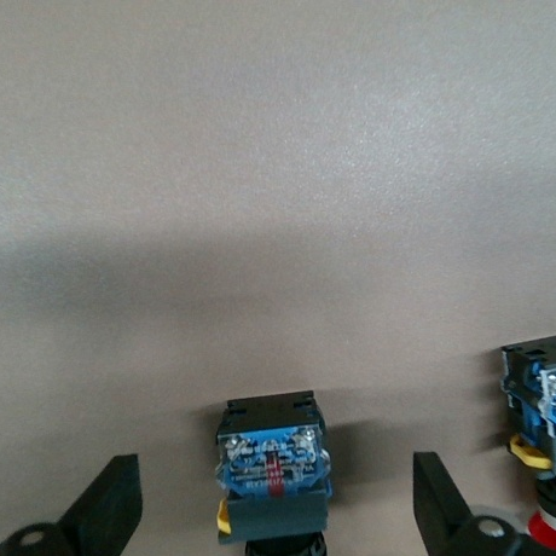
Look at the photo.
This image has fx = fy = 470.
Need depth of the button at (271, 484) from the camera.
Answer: 148 mm
